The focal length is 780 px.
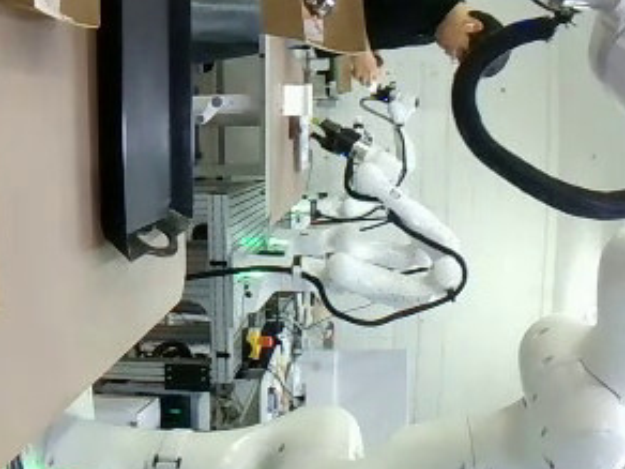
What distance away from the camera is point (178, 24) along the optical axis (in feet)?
3.06

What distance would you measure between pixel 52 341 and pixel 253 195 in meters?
2.23

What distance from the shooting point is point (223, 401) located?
266.3 centimetres

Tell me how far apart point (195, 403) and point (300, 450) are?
6.051 feet

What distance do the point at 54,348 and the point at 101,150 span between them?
7.87 inches

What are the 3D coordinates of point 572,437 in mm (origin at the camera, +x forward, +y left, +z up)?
(726, -262, -198)

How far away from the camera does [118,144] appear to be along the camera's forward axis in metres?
0.70

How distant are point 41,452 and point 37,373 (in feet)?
1.20

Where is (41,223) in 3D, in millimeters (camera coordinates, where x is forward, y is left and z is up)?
(577, 209, 10)

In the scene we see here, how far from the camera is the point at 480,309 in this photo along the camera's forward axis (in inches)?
187.55

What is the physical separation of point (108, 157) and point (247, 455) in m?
0.42

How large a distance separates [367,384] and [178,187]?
194.5 cm

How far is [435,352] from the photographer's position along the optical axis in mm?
4801

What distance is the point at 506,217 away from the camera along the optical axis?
186.20 inches

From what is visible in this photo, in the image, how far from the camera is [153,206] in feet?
2.86

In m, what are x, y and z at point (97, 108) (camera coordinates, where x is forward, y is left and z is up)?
(0.696, 0.198, 0.120)

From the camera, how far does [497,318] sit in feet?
15.61

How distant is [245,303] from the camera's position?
98.71 inches
